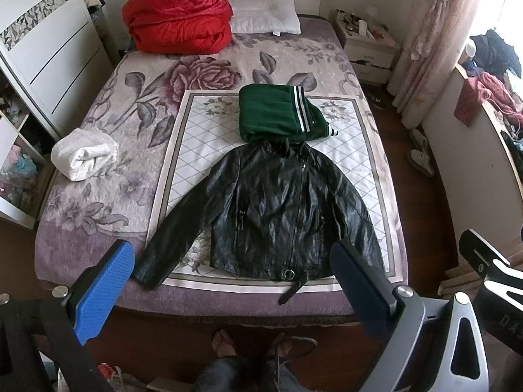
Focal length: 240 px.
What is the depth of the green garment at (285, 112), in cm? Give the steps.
True size ~ 33.1 cm
Opposite edges: (239, 113), (321, 112)
Size in pixels = sqrt((321 - 239)**2 + (113 - 112)**2) = 82 px
Distance from the camera = focal length * true size / size in pixels = 240 * 33.1 / 82 = 96.9 cm
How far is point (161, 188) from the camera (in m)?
0.833
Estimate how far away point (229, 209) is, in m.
0.775
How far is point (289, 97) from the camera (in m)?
0.937
